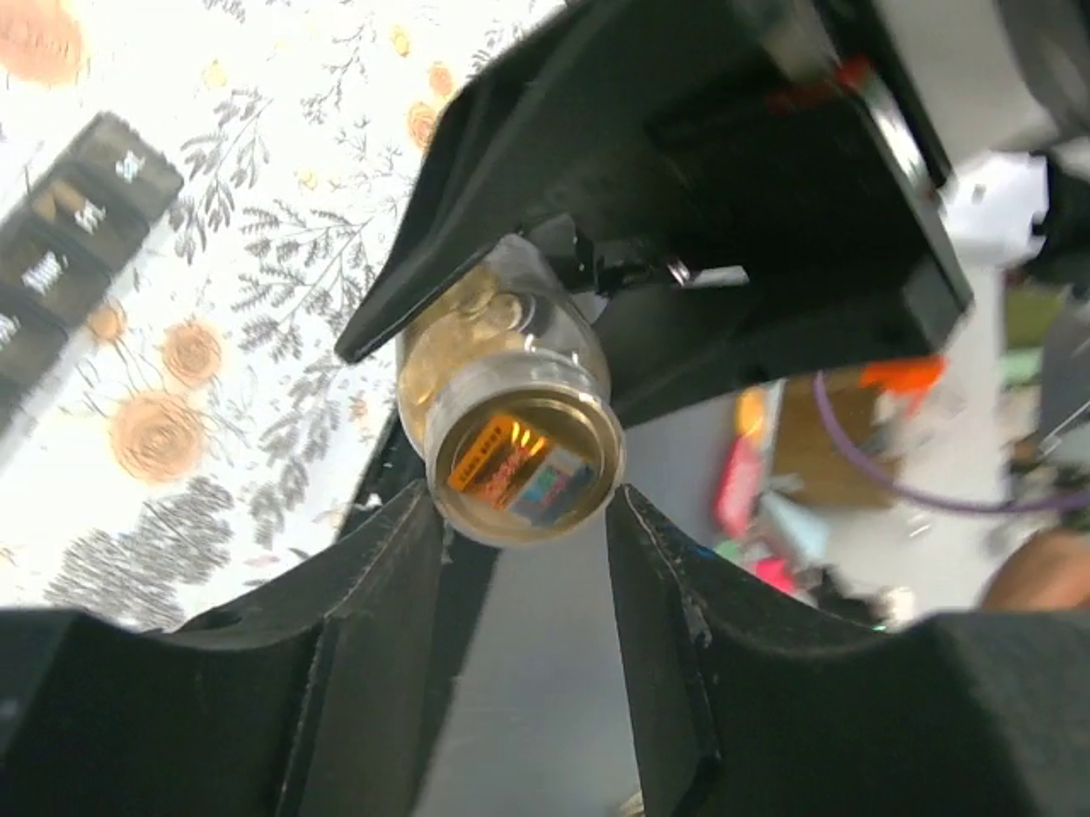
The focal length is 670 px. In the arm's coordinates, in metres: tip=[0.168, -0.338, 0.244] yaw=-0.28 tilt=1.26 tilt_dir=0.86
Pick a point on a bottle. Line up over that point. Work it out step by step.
Bottle: pixel (513, 426)
Spot straight below the gripper: (116, 507)
Error right in the image ≈ -0.022 m, ignoring height (the point only appears right of the landing spot because of the viewpoint)
Error up in the image ≈ 0.011 m
Image right, in the arm's axes = (cos(yaw), sin(yaw)) = (cos(-0.28), sin(-0.28)) = (0.961, -0.276)
Image up, in the arm's axes = (-sin(yaw), cos(yaw)) = (0.276, 0.961)
Move = error right × image right + error up × image up = -0.022 × (0.961, -0.276) + 0.011 × (0.276, 0.961) = (-0.018, 0.017) m
New position = tip + move = (0.168, -0.338) + (-0.018, 0.017) = (0.150, -0.321) m
Distance to move = √((-0.018)² + 0.017²) = 0.025 m
Lined up before the move (within 0.02 m)? 0.025 ≥ 0.02, so no
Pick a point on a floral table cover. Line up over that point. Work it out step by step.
Floral table cover: pixel (183, 460)
Spot straight below the gripper: (116, 507)
Error right in the image ≈ 0.026 m
Error up in the image ≈ 0.022 m
Image right, in the arm's axes = (cos(yaw), sin(yaw)) = (cos(-0.28), sin(-0.28)) = (0.961, -0.276)
Image up, in the arm's axes = (-sin(yaw), cos(yaw)) = (0.276, 0.961)
Move = error right × image right + error up × image up = 0.026 × (0.961, -0.276) + 0.022 × (0.276, 0.961) = (0.031, 0.014) m
New position = tip + move = (0.168, -0.338) + (0.031, 0.014) = (0.199, -0.324) m
Distance to move = √(0.031² + 0.014²) = 0.034 m
Lined up before the move (within 0.02 m)? 0.034 ≥ 0.02, so no
